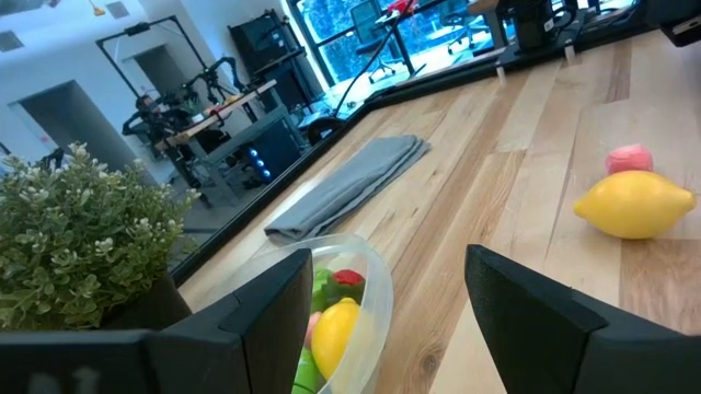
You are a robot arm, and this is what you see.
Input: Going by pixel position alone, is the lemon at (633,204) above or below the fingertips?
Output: above
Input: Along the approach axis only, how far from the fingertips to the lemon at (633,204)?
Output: about 11.1 centimeters
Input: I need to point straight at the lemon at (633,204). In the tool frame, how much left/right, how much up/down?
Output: right: 16.5 centimeters; down: 2.2 centimeters
